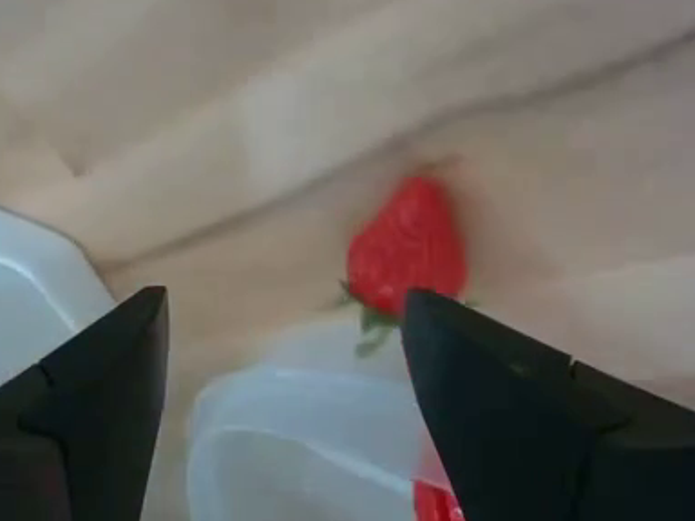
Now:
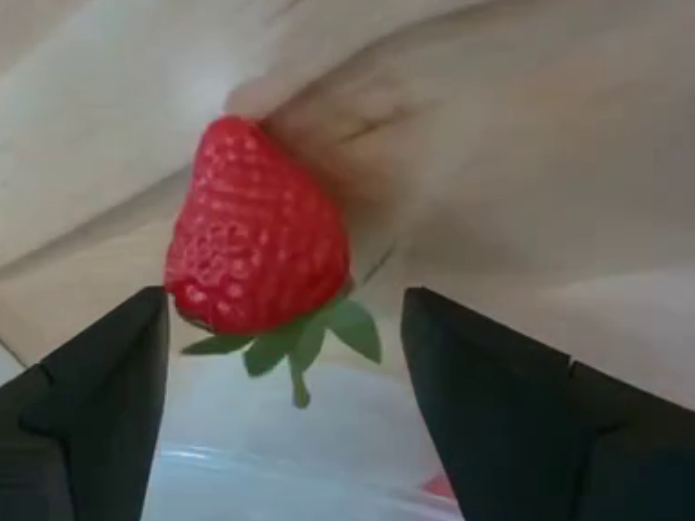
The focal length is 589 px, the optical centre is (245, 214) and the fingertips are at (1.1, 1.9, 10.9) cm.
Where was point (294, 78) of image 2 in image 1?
[398, 132]
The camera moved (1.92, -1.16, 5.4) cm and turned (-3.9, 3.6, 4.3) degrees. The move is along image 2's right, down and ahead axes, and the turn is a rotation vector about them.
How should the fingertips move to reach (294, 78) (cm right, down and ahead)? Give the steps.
Match in image 1: (398, 132)
Lens distortion: small
Without the rotation = (398, 132) rotated by (3.9, -3.6, -4.3) degrees = (353, 82)
Disparity in x = 353 - 294 = 59 px
Pixels from centre = 353 - 245 = 108 px
Depth = (focal length * move right - pixels from centre * move ahead) / disparity = (589 * 1.92 - 108 * 5.4) / 59 = (1130.88 - 583.2) / 59 = 547.68 / 59 = 9.3 cm
Right of the camera = (x - centre x) * depth / focal length = (294 - 245) * 9.3 / 589 = 0.8 cm
Down from the camera = (y - centre y) * depth / focal length = (78 - 214) * 9.3 / 589 = -2.1 cm
Offset = (right, down, depth) - fingertips = (0.8, -2.1, 9.3) - (1.1, 1.9, 10.9) = (-0.3, -4.0, -1.6) cm
Between the fingers? no
